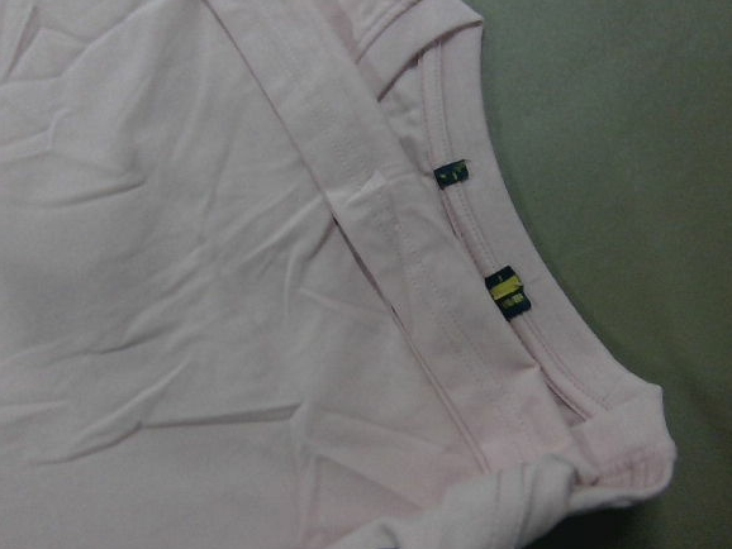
Operator: Where in the image do you see a small black-and-yellow tag, and how far from the camera (in centimetres)?
Robot: x=509, y=289, 22 centimetres
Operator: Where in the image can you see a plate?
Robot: There isn't a plate in this view.
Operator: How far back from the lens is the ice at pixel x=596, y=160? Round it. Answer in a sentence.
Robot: I'd need a view that shows the ice, and this one doesn't.
Operator: What depth does the camera see the spot at x=694, y=471 at? Round it. Tell me briefly.
Robot: Roughly 21 centimetres.
Operator: depth from camera for the spot at x=490, y=128
Round it. Answer in a sentence.
Robot: The camera is 23 centimetres from the spot at x=490, y=128.
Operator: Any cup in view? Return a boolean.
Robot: False
